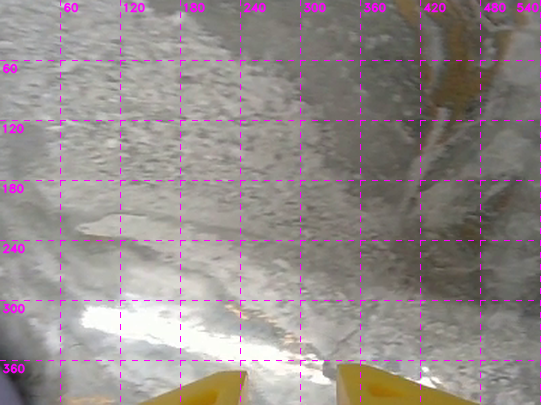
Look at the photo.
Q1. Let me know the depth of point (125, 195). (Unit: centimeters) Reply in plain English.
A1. Estimated at 12.7 centimetres.

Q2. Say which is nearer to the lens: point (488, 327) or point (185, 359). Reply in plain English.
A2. Point (488, 327) is nearer the lens.

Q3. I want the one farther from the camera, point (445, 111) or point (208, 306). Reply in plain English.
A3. I think point (208, 306).

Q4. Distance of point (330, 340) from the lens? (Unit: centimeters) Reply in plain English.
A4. 12.1 centimetres from the camera.

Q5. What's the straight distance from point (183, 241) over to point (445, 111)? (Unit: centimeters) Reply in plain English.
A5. Around 6.5 centimetres, point to point.

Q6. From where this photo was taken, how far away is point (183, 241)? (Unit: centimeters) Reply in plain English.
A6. 12.5 centimetres from the camera.

